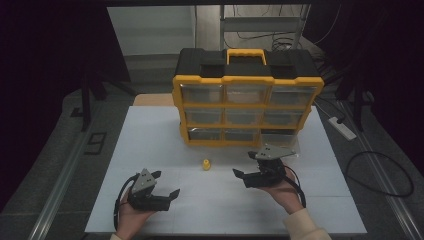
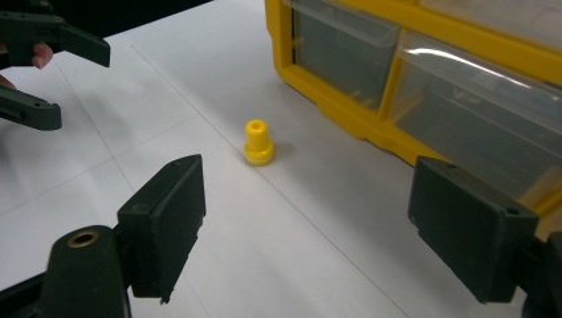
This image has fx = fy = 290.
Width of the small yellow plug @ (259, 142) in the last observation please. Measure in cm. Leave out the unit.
2.5

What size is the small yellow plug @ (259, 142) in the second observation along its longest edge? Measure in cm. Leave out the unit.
4.0

